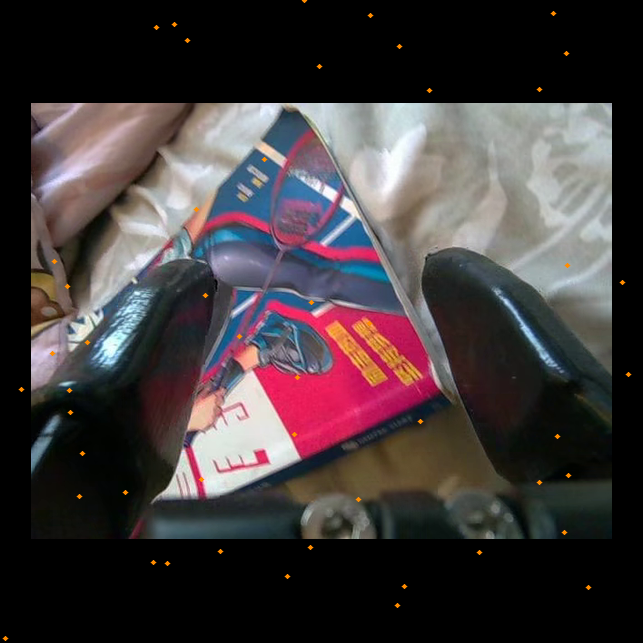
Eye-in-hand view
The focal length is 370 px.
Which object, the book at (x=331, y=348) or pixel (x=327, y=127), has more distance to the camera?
pixel (x=327, y=127)
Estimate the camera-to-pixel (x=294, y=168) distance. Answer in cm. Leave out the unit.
16.4
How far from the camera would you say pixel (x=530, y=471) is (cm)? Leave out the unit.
6.4
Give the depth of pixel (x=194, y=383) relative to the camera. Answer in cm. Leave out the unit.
8.2
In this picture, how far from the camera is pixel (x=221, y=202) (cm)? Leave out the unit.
19.1
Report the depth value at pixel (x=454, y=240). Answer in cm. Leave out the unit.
12.2
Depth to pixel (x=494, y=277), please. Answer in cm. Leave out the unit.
7.1
